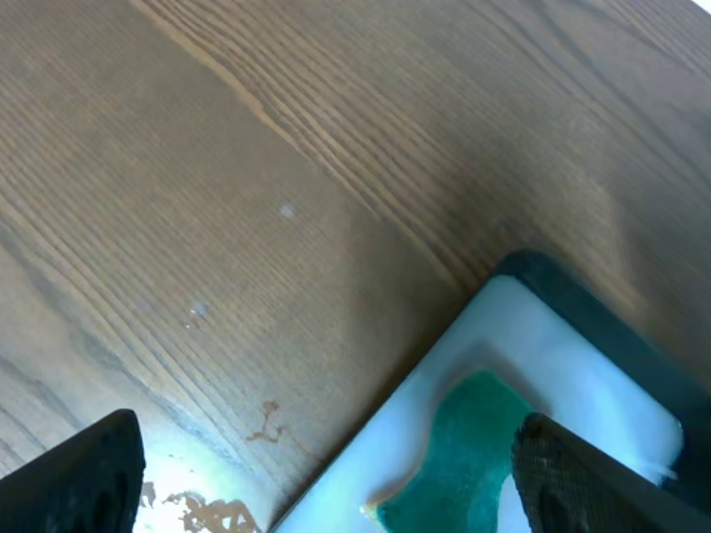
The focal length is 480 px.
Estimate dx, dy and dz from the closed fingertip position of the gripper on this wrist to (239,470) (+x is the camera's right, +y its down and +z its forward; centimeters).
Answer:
(-6.7, 9.4, 20.2)

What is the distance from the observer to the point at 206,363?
1.019ft

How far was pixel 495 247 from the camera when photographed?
0.357m

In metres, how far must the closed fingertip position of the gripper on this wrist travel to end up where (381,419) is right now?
0.227

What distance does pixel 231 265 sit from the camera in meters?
0.329

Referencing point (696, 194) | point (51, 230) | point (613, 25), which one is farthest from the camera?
point (613, 25)

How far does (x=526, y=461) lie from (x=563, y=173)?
33.1 cm

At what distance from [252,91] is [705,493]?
0.402 metres

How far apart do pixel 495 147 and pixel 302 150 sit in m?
0.149

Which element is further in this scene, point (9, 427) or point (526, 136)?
point (526, 136)

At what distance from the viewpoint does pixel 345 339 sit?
1.070 ft

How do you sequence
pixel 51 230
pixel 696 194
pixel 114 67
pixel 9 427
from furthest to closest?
pixel 696 194 → pixel 114 67 → pixel 51 230 → pixel 9 427

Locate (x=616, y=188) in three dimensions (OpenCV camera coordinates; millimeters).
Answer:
(201, -60, 381)

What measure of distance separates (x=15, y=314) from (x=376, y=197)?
0.258 meters

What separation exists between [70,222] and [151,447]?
163 millimetres

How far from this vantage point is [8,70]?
0.343m

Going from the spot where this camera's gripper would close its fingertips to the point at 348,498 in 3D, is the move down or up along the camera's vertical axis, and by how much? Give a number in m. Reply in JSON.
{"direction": "down", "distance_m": 0.110}

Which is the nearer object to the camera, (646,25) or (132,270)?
(132,270)

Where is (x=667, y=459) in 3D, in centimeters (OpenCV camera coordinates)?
(20.6, 12.8, 32.8)

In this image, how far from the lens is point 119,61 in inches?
14.02

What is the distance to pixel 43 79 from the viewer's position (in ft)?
1.131

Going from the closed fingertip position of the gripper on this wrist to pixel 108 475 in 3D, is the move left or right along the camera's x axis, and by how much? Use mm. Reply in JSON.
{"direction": "left", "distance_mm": 36}

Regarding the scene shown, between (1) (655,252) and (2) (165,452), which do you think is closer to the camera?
(2) (165,452)

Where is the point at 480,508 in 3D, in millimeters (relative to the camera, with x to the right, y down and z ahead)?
(76, 149, 298)

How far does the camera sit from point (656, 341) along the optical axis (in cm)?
35.4

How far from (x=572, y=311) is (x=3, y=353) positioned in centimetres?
37.7

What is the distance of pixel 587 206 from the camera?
1.227ft
